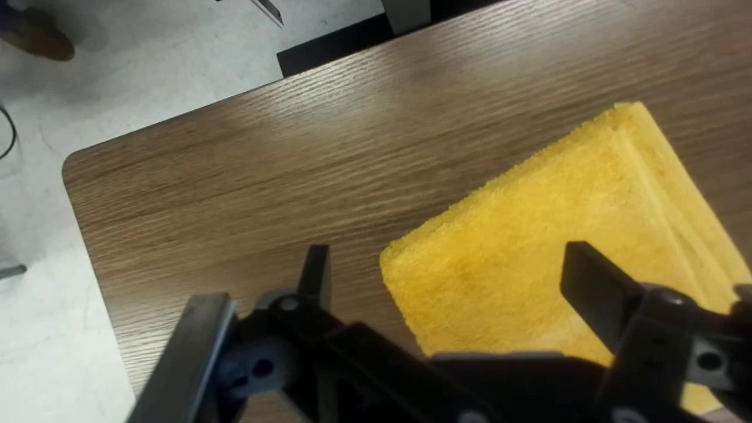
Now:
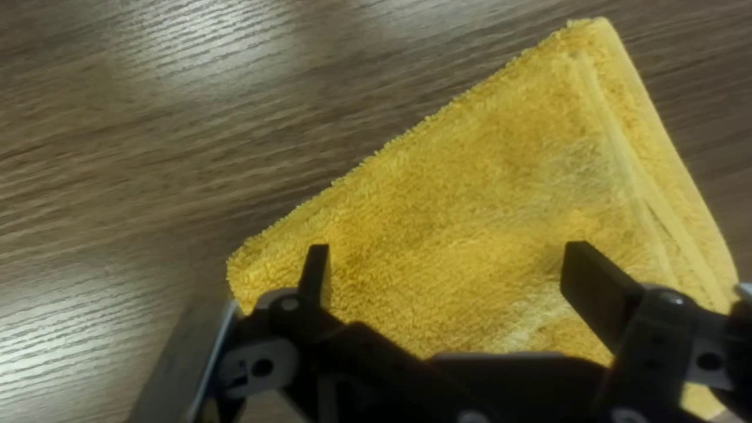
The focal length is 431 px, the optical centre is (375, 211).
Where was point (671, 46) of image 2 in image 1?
[695, 119]
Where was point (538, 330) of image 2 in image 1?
hidden
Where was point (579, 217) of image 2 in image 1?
[622, 235]
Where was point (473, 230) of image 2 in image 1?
[546, 242]
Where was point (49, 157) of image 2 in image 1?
[277, 186]
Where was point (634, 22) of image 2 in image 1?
[666, 103]
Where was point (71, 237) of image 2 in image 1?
[283, 235]
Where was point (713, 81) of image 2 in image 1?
[730, 143]
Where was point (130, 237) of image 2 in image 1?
[318, 237]
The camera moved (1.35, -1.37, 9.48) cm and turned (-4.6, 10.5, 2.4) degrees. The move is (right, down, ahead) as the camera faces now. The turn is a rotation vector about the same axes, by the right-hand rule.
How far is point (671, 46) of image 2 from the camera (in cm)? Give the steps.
Same point in image 1: (695, 119)
Lens distortion: small
Corrected for the turn = (695, 119) rotated by (4.6, -10.5, -2.4) degrees = (587, 83)
Shift in x = 587 - 671 = -84 px
Pixels from centre = 587 - 375 = 212 px
Depth = (focal length * move right - pixels from centre * move ahead) / shift = (431 * 1.35 - 212 * 9.48) / (-84) = (581.85 - 2009.76) / (-84) = -1427.91 / (-84) = 17.0 cm
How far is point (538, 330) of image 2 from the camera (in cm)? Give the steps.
Same point in image 1: hidden, so can't triangulate
Depth: about 17.7 cm
